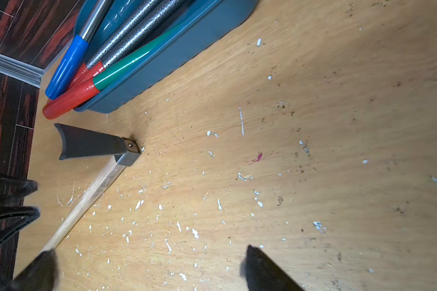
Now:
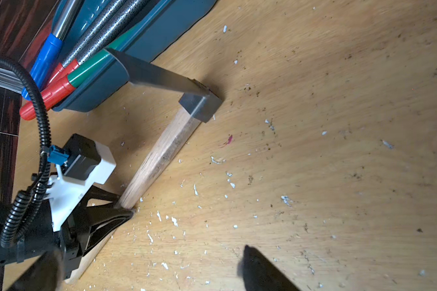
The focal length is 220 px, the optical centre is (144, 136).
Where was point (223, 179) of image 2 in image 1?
[250, 197]
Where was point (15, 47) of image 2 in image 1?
[35, 42]
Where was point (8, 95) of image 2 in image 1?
[26, 89]
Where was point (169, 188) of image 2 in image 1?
[191, 200]
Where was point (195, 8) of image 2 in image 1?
[230, 19]
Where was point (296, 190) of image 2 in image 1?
[331, 217]
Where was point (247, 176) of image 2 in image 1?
[276, 197]
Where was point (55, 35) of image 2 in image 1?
[82, 37]
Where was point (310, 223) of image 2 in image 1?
[344, 253]
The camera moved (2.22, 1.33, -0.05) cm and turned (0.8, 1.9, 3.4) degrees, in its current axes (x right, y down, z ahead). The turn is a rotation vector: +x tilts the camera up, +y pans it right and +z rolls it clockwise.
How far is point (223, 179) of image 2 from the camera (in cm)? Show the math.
Match in image 1: (250, 197)
Lens distortion: small
Corrected for the turn = (250, 197) rotated by (-0.8, -1.9, -3.4) degrees = (245, 193)
Parallax in x = 245 − 223 = 22 px
Pixels from centre = 245 − 144 = 101 px
Depth = (focal length × move right − pixels from centre × move ahead) / parallax = (220 × 2.22 − 101 × (-0.05)) / 22 = (488.4 − (-5.05)) / 22 = 493.45 / 22 = 22.4 cm
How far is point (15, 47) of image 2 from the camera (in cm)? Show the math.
Match in image 1: (35, 42)
Lens distortion: small, but non-square pixels can throw off triangulation
Estimated depth ≈ 74.7 cm
